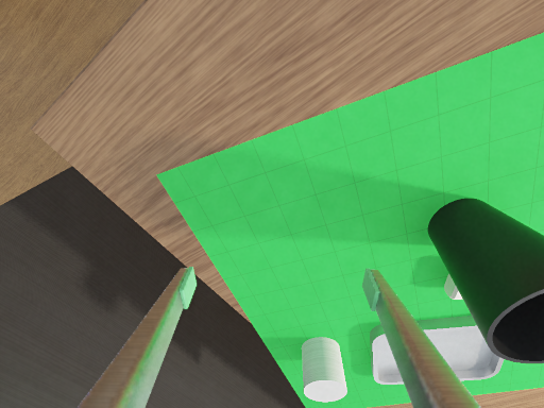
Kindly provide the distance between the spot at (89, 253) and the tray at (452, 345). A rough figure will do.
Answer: about 0.58 metres
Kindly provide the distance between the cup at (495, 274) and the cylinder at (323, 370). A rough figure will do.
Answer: about 0.21 metres
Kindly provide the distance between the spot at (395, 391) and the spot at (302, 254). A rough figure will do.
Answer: about 0.29 metres
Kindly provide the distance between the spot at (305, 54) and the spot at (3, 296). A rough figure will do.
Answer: about 0.48 metres
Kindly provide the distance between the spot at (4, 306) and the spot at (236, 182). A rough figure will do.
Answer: about 0.38 metres
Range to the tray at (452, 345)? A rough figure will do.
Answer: about 0.31 metres
